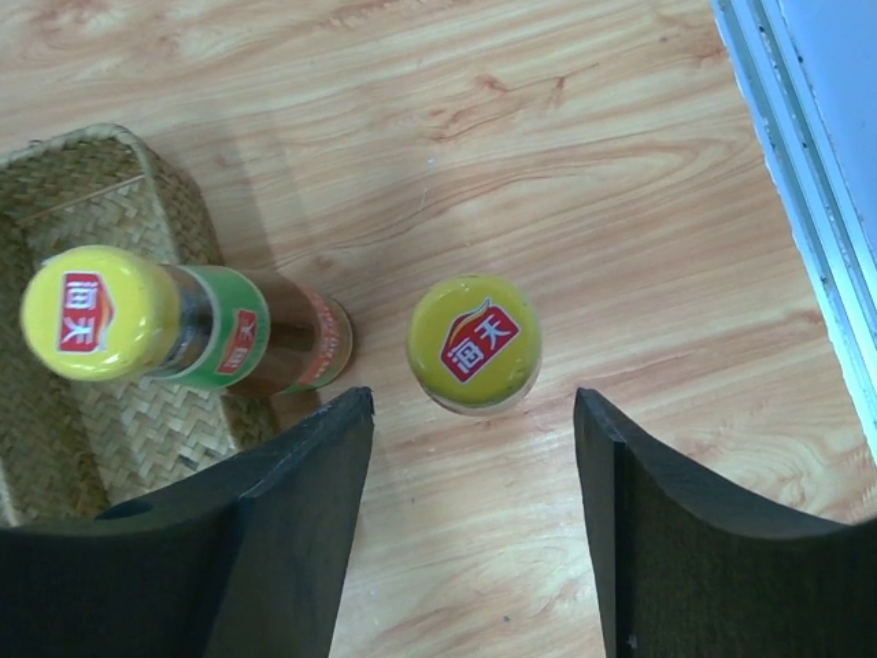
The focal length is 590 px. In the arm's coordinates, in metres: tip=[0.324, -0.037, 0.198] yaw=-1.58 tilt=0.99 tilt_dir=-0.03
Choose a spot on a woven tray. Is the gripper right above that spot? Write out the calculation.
Woven tray: at (41, 446)
Where the gripper would land: (471, 403)
Error right in the picture: about -0.212 m
Error up in the picture: about -0.022 m
Picture right, in the arm's axes = (cos(yaw), sin(yaw)) = (cos(-1.58), sin(-1.58)) = (-0.009, -1.000)
Picture up, in the arm's axes = (-sin(yaw), cos(yaw)) = (1.000, -0.009)
Move = error right * picture right + error up * picture up = -0.212 * (-0.009, -1.000) + (-0.022) * (1.000, -0.009) = (-0.020, 0.212) m
New position = tip + move = (0.324, -0.037) + (-0.020, 0.212) = (0.304, 0.175) m
Length of the move = sqrt((-0.020)^2 + 0.212^2) = 0.213 m
Lined up (within 0.02 m)? 0.213 >= 0.02, so no
